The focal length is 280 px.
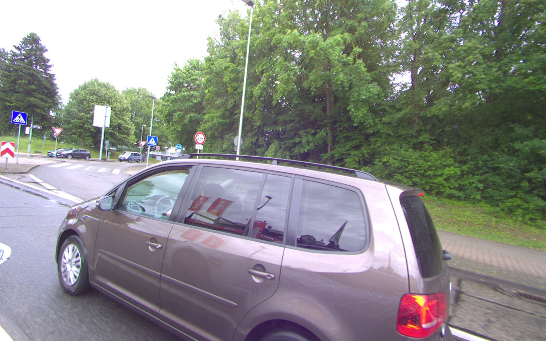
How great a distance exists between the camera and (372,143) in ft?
54.9

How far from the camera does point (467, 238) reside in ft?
33.2

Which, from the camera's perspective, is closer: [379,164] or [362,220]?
[362,220]

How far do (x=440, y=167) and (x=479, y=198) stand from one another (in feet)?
6.81

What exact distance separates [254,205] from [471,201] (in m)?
14.0

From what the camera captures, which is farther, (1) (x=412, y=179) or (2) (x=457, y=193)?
(1) (x=412, y=179)

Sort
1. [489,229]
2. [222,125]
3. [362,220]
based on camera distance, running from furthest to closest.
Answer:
[222,125] > [489,229] > [362,220]

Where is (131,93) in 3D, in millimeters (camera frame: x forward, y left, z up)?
(75531, 38487, 21857)

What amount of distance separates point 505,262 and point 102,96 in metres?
63.3

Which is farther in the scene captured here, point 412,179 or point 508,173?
point 412,179

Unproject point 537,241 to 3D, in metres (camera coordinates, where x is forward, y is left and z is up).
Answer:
(10.69, -10.03, -2.33)

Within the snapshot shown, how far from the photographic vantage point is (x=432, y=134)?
17.4m

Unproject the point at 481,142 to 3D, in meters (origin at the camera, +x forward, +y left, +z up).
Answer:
(12.60, -9.32, 1.53)

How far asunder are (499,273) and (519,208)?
8.33 meters

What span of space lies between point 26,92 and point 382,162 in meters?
62.8

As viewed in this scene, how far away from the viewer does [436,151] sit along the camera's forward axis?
14405 mm

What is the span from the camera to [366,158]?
17.2 meters

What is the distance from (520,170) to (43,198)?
1744 cm

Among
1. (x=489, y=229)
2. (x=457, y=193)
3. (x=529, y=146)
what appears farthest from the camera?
(x=457, y=193)

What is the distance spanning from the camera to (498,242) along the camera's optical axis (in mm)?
10000

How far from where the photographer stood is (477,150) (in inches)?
508

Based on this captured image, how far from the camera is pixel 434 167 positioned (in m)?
13.6

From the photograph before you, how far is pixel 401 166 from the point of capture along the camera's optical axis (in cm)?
1451
